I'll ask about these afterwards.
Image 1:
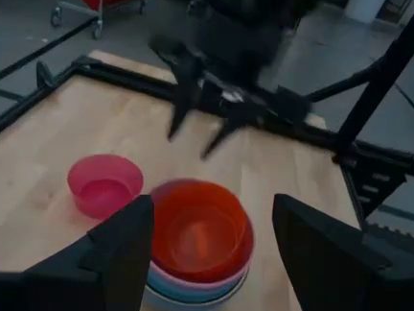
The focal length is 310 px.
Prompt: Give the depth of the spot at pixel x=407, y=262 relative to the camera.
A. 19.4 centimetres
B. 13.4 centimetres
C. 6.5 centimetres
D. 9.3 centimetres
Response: C

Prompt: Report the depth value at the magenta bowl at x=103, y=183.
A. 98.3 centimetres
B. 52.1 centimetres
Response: B

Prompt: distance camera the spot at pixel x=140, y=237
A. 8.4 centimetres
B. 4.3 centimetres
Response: A

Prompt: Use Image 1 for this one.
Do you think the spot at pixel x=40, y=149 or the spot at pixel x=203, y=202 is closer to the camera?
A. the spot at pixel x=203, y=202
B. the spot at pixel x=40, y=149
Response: A

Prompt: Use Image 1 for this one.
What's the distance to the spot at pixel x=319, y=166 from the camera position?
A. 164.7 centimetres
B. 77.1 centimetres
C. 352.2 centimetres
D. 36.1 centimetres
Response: B

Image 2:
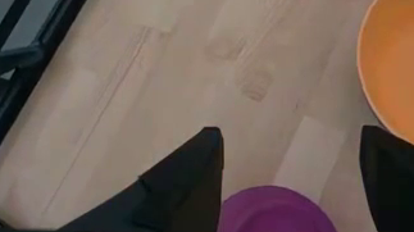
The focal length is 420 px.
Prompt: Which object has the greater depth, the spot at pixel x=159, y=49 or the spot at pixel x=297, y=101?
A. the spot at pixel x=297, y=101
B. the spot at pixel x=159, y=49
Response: B

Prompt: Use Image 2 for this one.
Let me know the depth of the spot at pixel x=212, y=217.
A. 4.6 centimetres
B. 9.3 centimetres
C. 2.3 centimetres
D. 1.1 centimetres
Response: B

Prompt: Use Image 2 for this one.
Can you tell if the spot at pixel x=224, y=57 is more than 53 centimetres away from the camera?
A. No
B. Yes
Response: A

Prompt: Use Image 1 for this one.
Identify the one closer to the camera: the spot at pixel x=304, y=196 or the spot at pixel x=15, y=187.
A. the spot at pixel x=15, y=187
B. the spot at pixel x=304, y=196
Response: A

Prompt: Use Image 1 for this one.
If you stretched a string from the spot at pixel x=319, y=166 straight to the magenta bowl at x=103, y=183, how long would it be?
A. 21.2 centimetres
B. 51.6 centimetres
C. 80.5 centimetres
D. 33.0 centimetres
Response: B

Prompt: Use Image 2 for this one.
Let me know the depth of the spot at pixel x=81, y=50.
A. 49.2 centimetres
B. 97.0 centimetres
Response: A

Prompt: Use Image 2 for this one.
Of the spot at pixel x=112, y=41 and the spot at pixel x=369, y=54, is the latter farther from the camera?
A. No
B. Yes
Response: A

